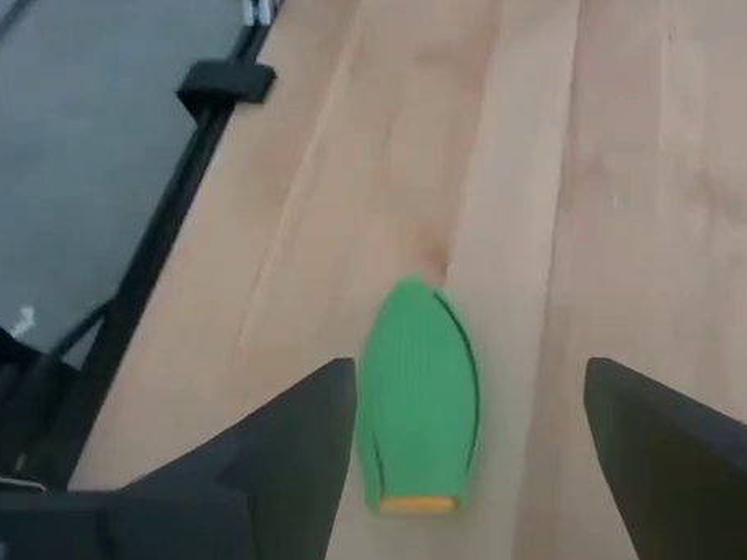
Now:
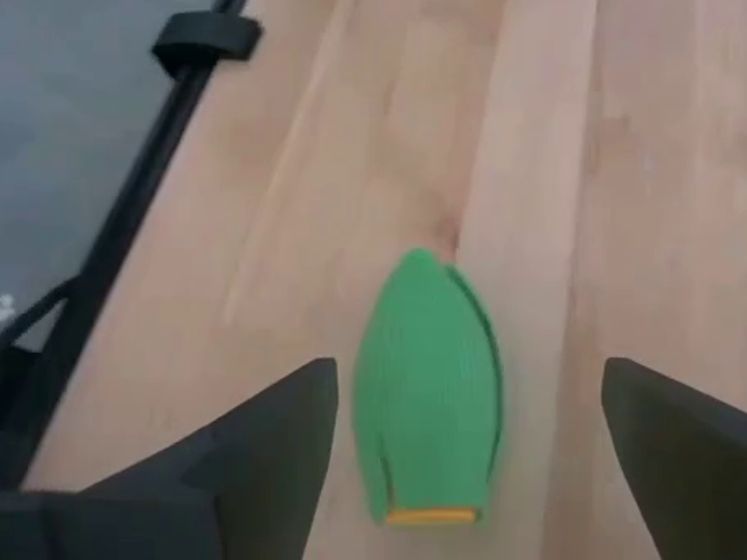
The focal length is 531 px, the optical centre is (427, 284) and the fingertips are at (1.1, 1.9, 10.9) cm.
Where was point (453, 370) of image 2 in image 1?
[437, 381]
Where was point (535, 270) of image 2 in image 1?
[514, 292]
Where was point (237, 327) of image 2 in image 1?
[254, 343]
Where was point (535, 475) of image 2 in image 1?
[510, 469]
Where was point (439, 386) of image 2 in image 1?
[425, 394]
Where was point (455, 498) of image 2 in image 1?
[439, 488]
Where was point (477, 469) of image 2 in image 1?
[457, 462]
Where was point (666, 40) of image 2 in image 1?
[635, 87]
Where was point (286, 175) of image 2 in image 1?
[297, 206]
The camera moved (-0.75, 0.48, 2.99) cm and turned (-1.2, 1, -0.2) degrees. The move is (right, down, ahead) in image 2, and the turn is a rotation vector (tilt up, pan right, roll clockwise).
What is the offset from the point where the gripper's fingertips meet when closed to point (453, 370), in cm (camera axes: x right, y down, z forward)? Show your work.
In image 1: (437, 381)
Lens distortion: small
Corrected for the turn = (437, 381) rotated by (1.2, -1, 0.2) degrees = (427, 370)
Parallax in x = 427 - 453 = -26 px
Pixels from centre = 427 - 427 = 0 px
Depth = (focal length * move right - pixels from centre * move ahead) / parallax = (531 * (-0.75) - 0 * 2.99) / (-26) = (-398.25 - 0) / (-26) = -398.25 / (-26) = 15.3 cm
Right of the camera = (x - centre x) * depth / focal length = (453 - 427) * 15.3 / 531 = 0.7 cm
Down from the camera = (y - centre y) * depth / focal length = (370 - 284) * 15.3 / 531 = 2.5 cm
Offset = (right, down, depth) - fingertips = (0.7, 2.5, 15.3) - (1.1, 1.9, 10.9) = (-0.4, 0.6, 4.4) cm
Is that point where the fingertips would close? no
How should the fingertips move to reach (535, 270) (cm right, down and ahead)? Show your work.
In image 1: (514, 292)
Lens distortion: small
Corrected for the turn = (514, 292) rotated by (1.2, -1, 0.2) degrees = (504, 281)
Parallax in x = 504 - 535 = -31 px
Pixels from centre = 504 - 427 = 77 px
Depth = (focal length * move right - pixels from centre * move ahead) / parallax = (531 * (-0.75) - 77 * 2.99) / (-31) = (-398.25 - 230.23) / (-31) = -628.48 / (-31) = 20.3 cm
Right of the camera = (x - centre x) * depth / focal length = (535 - 427) * 20.3 / 531 = 4.1 cm
Down from the camera = (y - centre y) * depth / focal length = (270 - 284) * 20.3 / 531 = -0.5 cm
Offset = (right, down, depth) - fingertips = (4.1, -0.5, 20.3) - (1.1, 1.9, 10.9) = (3.0, -2.4, 9.4) cm
Is that point where the fingertips would close? no
